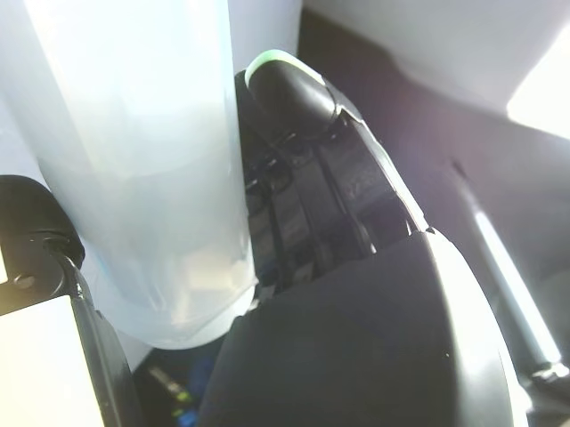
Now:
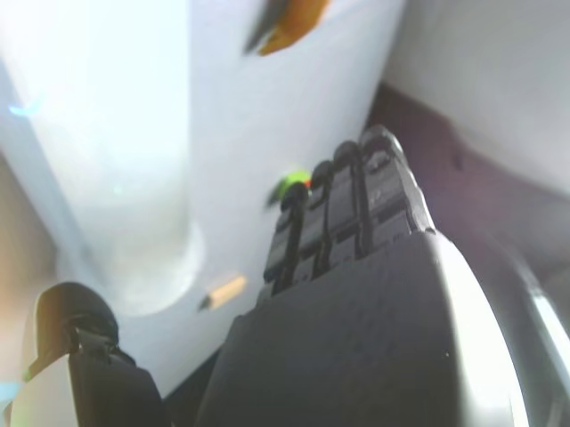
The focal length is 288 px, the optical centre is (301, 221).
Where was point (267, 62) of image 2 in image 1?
out of view
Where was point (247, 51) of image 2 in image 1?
out of view
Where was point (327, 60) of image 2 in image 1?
out of view
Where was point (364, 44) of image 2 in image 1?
out of view
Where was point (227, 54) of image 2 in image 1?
out of view
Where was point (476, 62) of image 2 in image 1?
out of view
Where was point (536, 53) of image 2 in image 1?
out of view
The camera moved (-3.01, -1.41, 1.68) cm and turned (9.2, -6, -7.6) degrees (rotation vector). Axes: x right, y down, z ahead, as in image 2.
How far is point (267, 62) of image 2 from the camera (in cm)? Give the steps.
In image 1: out of view, so can't triangulate
Estimated depth ≈ 22.2 cm
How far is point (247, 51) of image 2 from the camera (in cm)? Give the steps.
In image 1: out of view, so can't triangulate
Estimated depth ≈ 19.9 cm
